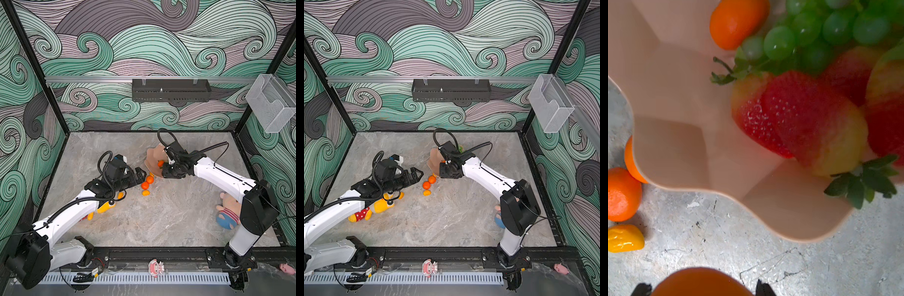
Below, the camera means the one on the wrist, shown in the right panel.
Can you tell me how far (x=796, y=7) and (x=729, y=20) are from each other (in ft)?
0.14

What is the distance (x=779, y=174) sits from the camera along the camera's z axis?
175 mm

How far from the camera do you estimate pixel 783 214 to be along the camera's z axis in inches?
6.13

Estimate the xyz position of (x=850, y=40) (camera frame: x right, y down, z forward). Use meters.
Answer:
(0.054, -0.061, 0.172)

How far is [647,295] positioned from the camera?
8.2 centimetres

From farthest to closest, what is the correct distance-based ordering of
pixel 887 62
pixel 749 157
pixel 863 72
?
pixel 749 157 > pixel 863 72 > pixel 887 62

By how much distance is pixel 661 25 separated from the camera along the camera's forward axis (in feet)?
0.58

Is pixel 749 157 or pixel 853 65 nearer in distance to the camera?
pixel 853 65

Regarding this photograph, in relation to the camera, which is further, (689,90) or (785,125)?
(689,90)

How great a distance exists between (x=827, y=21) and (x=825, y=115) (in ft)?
0.22

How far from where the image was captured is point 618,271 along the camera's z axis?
221 millimetres

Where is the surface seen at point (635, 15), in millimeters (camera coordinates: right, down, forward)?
(-84, -87, 166)

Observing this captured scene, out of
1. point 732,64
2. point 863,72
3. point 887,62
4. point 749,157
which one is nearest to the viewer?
point 887,62

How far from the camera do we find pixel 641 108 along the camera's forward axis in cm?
16.4

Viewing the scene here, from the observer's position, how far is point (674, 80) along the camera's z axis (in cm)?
18.4

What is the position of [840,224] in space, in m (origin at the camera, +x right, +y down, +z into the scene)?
(0.043, 0.038, 0.149)

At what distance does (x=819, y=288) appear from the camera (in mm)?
216

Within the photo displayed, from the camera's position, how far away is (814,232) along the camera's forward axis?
14.7 centimetres

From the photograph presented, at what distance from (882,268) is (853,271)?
20 millimetres

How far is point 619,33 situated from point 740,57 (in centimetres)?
8.4

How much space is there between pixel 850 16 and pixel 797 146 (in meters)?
0.08

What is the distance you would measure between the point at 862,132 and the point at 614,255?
0.23 meters

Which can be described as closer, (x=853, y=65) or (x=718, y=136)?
(x=853, y=65)
